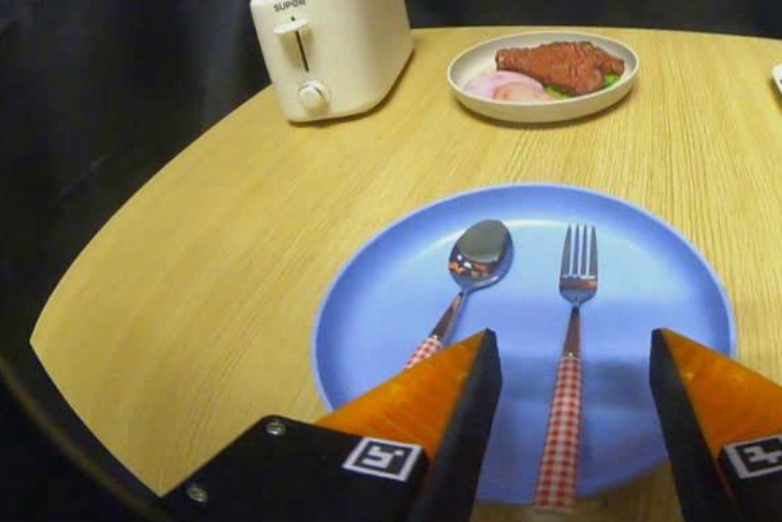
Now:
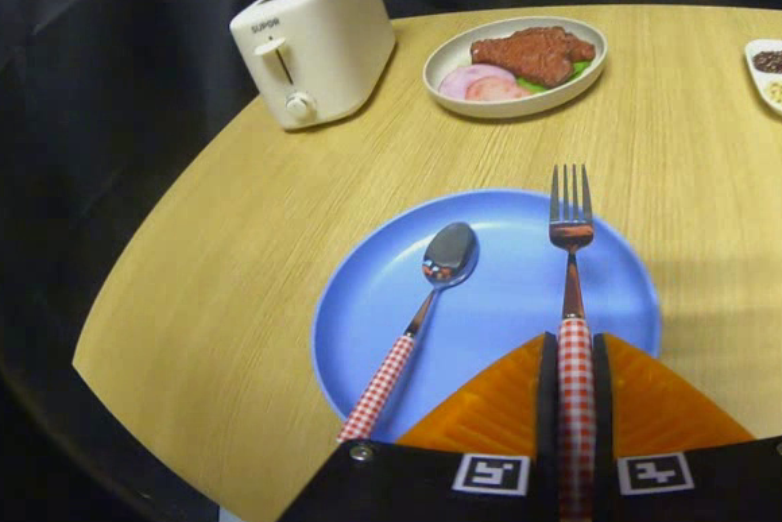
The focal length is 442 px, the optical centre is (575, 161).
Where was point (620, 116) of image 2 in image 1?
[654, 128]
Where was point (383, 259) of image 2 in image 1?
[400, 255]
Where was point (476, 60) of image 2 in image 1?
[502, 66]
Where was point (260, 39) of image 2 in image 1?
[282, 19]
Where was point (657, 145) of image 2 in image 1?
[695, 154]
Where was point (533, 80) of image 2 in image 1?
[562, 89]
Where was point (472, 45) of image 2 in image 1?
[497, 52]
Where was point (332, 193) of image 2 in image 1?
[341, 187]
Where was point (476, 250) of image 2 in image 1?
[511, 249]
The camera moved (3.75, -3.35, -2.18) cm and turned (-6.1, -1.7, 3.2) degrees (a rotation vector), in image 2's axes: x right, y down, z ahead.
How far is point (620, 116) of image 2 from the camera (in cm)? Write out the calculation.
Same point in image 1: (654, 128)
Lens distortion: small
Corrected for the turn = (654, 128) rotated by (6.1, 1.7, -3.2) degrees = (666, 75)
Parallax in x = 666 − 620 = 46 px
Pixels from centre = 666 − 575 = 91 px
Depth = (focal length × move right − pixels from centre × move ahead) ÷ parallax = (442 × 3.75 − 91 × (-2.18)) ÷ 46 = (1657.5 − (-198.38)) ÷ 46 = 1855.88 ÷ 46 = 40.3 cm
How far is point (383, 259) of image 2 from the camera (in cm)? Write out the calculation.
Same point in image 1: (400, 255)
Lens distortion: too large to triangulate
Estimated depth ≈ 27.2 cm
